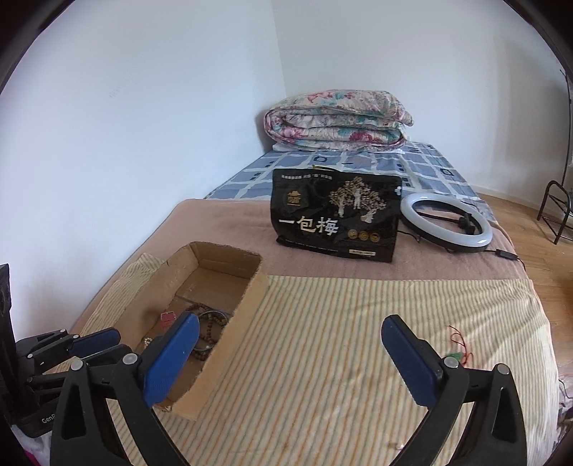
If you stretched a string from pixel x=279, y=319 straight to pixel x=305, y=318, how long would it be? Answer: 0.037 m
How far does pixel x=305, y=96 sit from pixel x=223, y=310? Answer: 1.036 m
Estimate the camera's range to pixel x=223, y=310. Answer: 0.321 m
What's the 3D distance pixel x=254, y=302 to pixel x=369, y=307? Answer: 0.168 m
